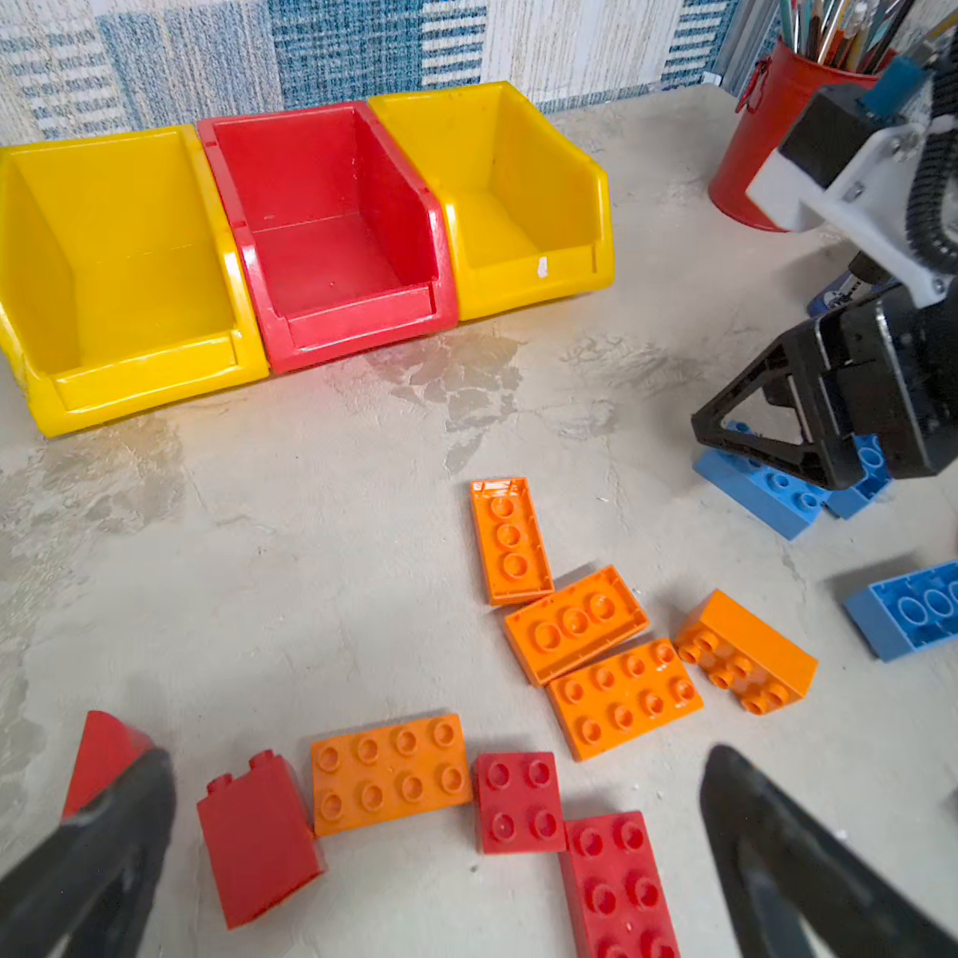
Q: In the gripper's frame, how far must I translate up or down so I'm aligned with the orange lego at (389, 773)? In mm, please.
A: down 117 mm
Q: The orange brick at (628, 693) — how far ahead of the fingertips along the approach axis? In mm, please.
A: 112 mm
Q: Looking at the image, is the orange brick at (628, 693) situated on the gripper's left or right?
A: right
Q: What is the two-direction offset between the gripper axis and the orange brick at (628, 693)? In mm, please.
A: right 90 mm, then down 110 mm
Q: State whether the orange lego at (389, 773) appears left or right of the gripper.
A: left
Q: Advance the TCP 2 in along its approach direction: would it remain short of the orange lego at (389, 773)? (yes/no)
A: yes
